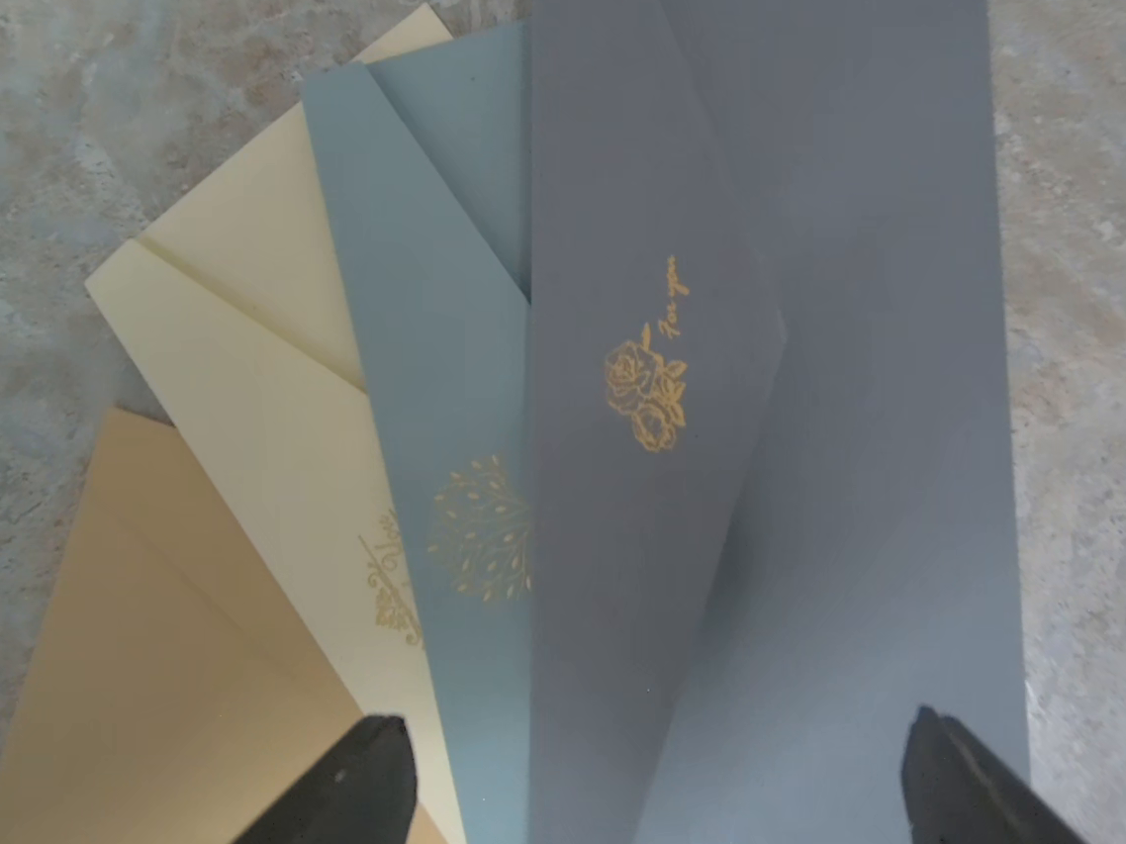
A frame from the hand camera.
In a mirror-image copy of the picture, is the dark envelope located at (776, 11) farther left than the gold emblem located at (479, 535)? Format: JSON
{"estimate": "yes"}
Which should a helper touch first if told to work through the objects from left to right in this photo, the dark envelope or the gold emblem? Format: JSON
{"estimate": "the gold emblem"}
If the gripper ignored the item closer to the image's bottom edge, which of the gold emblem or the dark envelope would it pick? Format: JSON
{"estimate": "the dark envelope"}
